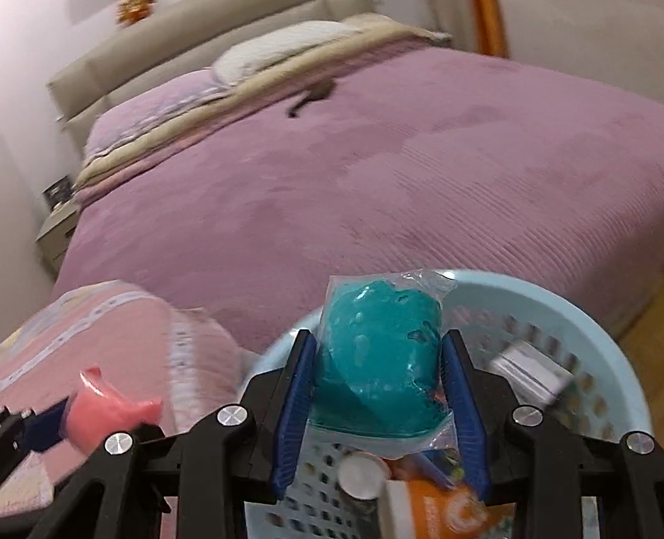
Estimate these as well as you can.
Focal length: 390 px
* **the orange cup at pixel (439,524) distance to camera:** 27.5 cm
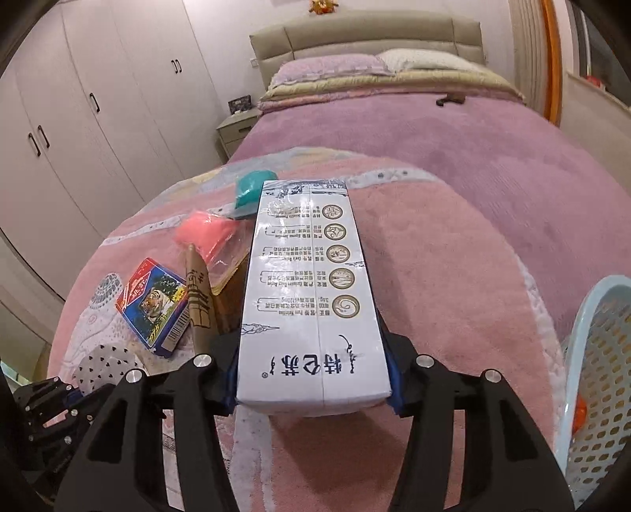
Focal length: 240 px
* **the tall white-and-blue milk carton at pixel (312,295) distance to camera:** 9.4 cm
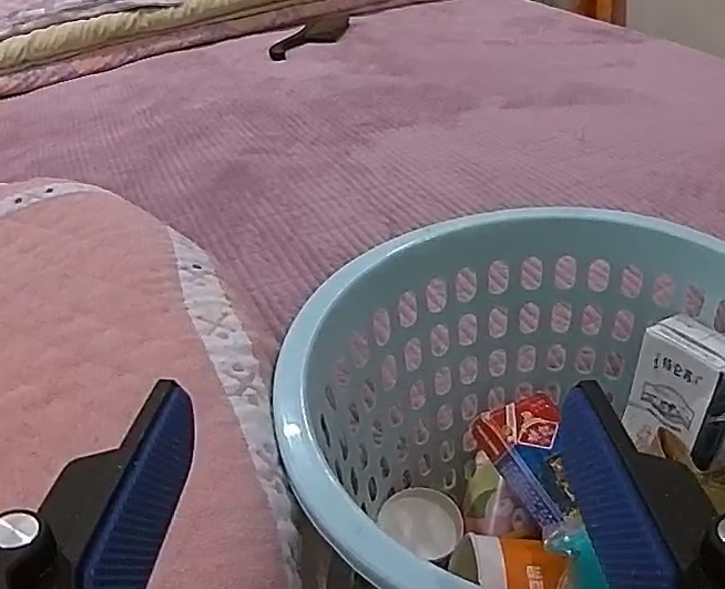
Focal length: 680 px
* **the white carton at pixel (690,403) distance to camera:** 33.0 cm
